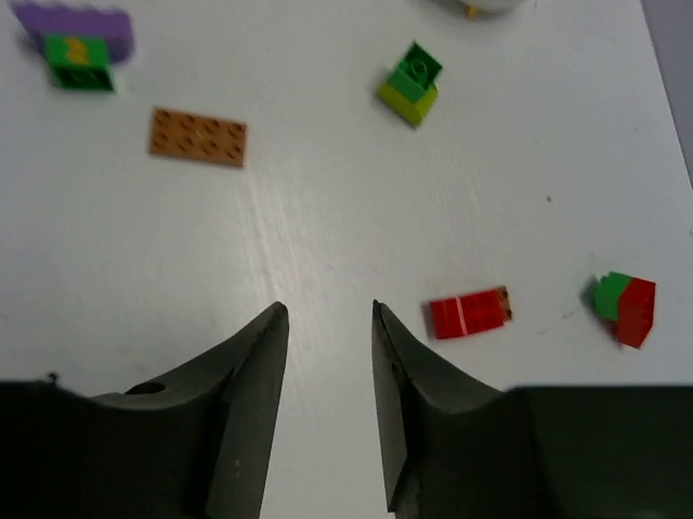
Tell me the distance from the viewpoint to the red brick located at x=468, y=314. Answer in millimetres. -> It's roughly 328 mm from the lens.
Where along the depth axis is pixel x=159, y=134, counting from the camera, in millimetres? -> I'd say 288 mm.
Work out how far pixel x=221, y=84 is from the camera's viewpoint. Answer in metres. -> The depth is 0.314 m.
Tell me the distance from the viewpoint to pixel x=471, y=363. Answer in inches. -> I'd say 14.0 in.
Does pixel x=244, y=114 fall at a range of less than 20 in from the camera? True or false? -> true
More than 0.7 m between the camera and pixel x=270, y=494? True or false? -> false
